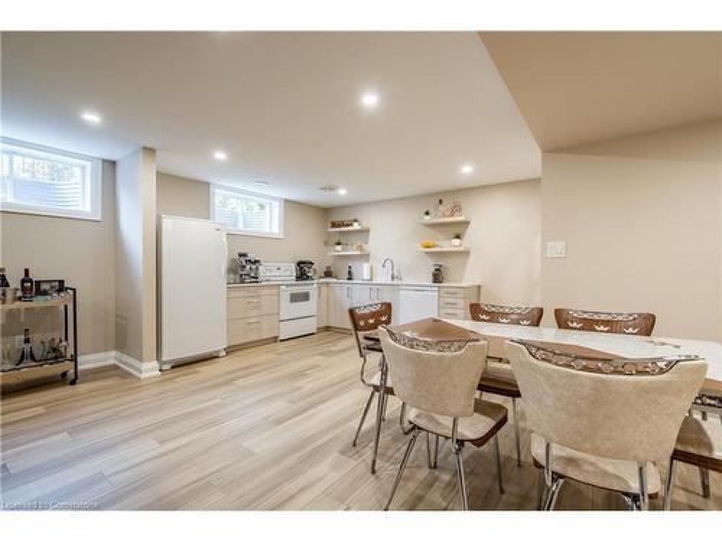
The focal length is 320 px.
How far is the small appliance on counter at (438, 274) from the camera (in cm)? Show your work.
Endpoints: (437, 263), (437, 283)
Physical size ≈ 32.9 cm
Apparent size = 283 − 263 = 20 px
Distance = focal length × physical size ÷ apparent size = 320 × 32.9 ÷ 20 = 526.4 cm
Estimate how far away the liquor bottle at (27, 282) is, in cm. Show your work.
Endpoints: (27, 267), (27, 300)
Physical size ≈ 29.7 cm
Apparent size = 300 − 267 = 33 px
Distance = focal length × physical size ÷ apparent size = 320 × 29.7 ÷ 33 = 288.0 cm
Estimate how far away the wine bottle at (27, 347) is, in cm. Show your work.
Endpoints: (25, 329), (31, 363)
Physical size ≈ 33.9 cm
Apparent size = √((31 − 25)² + (363 − 329)²) = 35 px
Distance = focal length × physical size ÷ apparent size = 320 × 33.9 ÷ 35 = 309.9 cm
